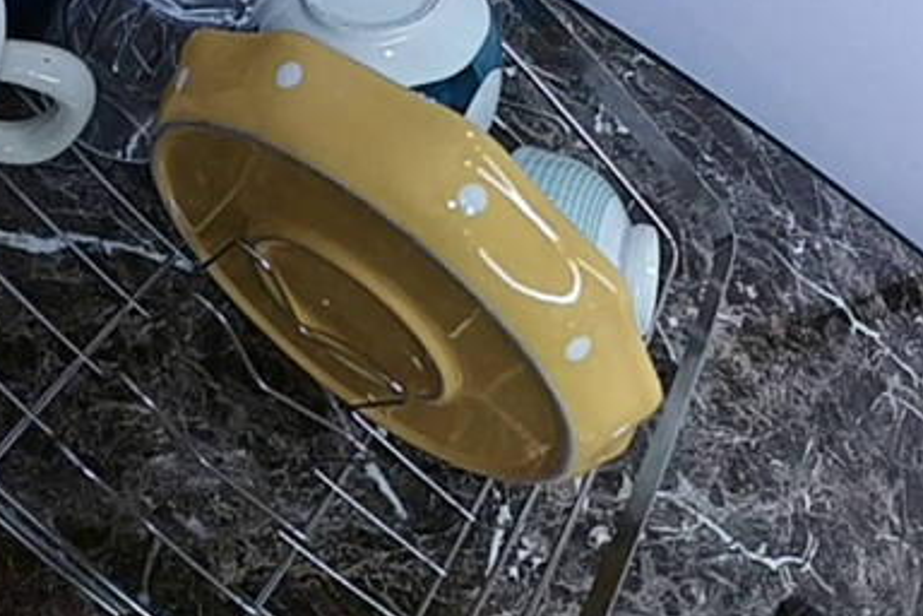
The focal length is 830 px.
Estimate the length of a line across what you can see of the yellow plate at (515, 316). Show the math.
Physical size ≈ 17.0 cm
Edges: (187, 43), (605, 461)
Apparent size = √((605 - 187)² + (461 - 43)²) = 591 px
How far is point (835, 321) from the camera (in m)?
0.662
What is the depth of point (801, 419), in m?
0.575
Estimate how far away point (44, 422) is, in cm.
28.3
